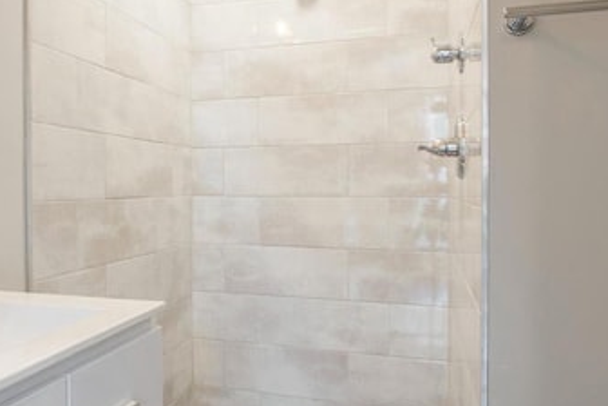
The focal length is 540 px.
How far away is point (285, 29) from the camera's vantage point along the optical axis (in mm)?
2398

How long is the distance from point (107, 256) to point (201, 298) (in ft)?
2.59

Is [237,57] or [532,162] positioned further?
[237,57]

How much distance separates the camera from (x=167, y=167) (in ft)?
7.34

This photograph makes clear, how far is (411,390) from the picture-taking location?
91.9 inches

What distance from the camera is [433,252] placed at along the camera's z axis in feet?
7.60

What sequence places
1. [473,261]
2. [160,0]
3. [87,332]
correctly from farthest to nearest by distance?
[160,0] → [473,261] → [87,332]

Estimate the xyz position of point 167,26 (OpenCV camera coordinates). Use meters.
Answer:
(-0.59, -0.76, 2.24)

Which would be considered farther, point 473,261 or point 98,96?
point 98,96

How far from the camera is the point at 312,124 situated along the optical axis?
7.86 ft

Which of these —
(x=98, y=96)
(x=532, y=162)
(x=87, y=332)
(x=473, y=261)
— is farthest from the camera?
(x=98, y=96)

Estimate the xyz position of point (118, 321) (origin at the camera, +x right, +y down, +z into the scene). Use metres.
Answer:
(-0.34, 0.22, 0.94)

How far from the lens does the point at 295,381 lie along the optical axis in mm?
2421

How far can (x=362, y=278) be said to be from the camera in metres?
2.37

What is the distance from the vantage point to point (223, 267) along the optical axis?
2475 mm

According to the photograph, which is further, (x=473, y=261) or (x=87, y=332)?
(x=473, y=261)

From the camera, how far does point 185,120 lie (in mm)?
2423

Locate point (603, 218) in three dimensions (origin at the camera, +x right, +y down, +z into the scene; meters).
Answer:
(0.56, 0.03, 1.13)

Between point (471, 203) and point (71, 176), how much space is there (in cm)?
115

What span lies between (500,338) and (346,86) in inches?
57.0

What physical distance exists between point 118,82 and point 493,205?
1331 millimetres

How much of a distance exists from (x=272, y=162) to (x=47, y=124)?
3.69ft

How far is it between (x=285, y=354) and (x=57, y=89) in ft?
4.96
